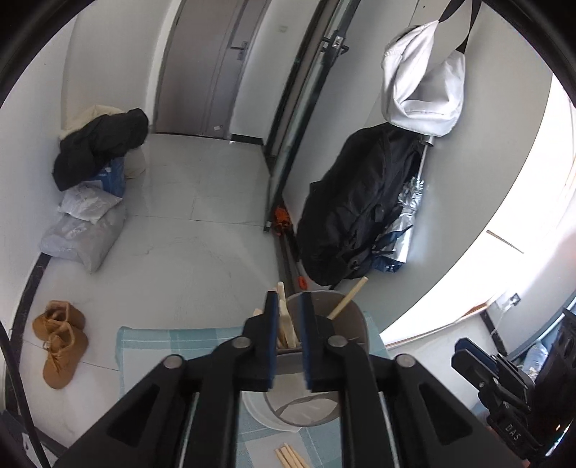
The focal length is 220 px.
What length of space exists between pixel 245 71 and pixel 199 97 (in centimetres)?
51.8

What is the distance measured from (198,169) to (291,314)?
1.592 m

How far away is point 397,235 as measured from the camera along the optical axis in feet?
1.427

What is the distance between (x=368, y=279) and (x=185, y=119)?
7.446 ft

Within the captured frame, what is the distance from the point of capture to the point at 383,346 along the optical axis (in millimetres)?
366

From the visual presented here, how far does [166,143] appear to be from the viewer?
169.1cm

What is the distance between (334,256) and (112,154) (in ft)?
3.211

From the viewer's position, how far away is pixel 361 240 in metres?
0.501

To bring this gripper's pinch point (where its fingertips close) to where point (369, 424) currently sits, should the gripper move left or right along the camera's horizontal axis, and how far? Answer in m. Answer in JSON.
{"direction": "right", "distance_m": 0.021}

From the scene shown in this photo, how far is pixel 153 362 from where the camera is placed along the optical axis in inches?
9.09

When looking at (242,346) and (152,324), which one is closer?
(242,346)

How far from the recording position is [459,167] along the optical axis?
337 millimetres

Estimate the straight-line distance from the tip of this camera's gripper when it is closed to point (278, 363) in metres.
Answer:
0.083

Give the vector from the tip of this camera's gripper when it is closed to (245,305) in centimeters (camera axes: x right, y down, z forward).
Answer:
(-16.3, 19.8, 70.3)

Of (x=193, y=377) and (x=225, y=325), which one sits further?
(x=225, y=325)

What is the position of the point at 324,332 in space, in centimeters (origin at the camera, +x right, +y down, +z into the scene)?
(1.6, 3.8, 8.9)

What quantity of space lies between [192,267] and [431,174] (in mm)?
900

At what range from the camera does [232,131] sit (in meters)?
2.087

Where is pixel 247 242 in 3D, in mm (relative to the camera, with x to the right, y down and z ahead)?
(-197, -15, 1093)

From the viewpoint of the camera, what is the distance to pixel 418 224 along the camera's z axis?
1.488 ft

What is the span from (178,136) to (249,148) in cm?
77.6

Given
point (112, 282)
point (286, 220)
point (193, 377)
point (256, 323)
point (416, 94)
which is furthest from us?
point (286, 220)

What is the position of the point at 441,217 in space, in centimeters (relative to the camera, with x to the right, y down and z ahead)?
(33.2, -6.1, 39.1)

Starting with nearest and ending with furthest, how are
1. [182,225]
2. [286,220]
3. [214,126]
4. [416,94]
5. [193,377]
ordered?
[193,377] → [416,94] → [182,225] → [286,220] → [214,126]

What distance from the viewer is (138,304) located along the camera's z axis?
66.3 centimetres

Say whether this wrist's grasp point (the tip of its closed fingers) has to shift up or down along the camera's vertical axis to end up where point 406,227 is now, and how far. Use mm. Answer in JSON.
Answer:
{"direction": "up", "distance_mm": 73}
